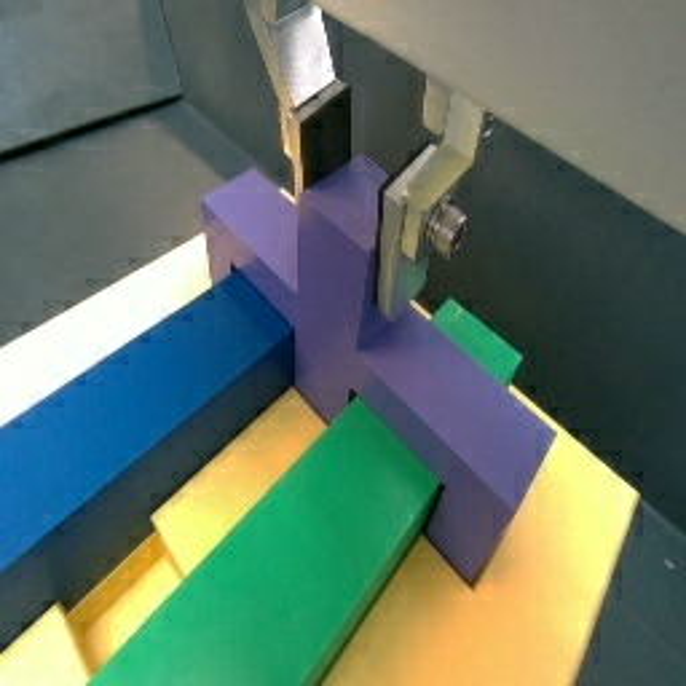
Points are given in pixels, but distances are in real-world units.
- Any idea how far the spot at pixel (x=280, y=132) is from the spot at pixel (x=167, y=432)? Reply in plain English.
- Estimated: 10.6 inches.
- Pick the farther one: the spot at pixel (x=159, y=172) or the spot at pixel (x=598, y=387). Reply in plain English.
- The spot at pixel (x=159, y=172).
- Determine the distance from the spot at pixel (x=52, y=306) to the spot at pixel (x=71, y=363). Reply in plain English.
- I get 4.5 inches.
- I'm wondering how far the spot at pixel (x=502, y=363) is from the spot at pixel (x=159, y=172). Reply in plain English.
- I'd say 12.6 inches.
